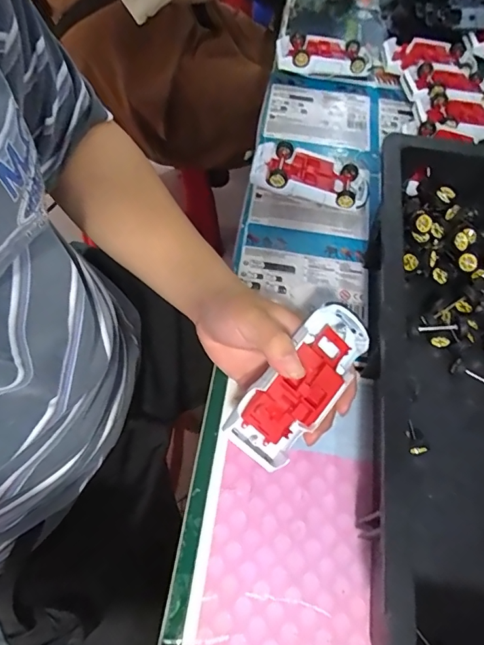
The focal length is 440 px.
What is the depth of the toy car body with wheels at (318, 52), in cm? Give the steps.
Opposite edges: (275, 51), (372, 63)
True size ≈ 13.3 cm
Size in the image = √((372 − 275)² + (63 − 51)²) = 98 px
Depth = focal length × true size / size in the image = 440 × 13.3 / 98 = 59.7 cm
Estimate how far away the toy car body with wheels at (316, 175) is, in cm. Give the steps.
Opposite edges: (253, 159), (368, 192)
True size ≈ 13.6 cm
Size in the image = √((368 − 253)² + (192 − 159)²) = 120 px
Depth = focal length × true size / size in the image = 440 × 13.6 / 120 = 49.9 cm
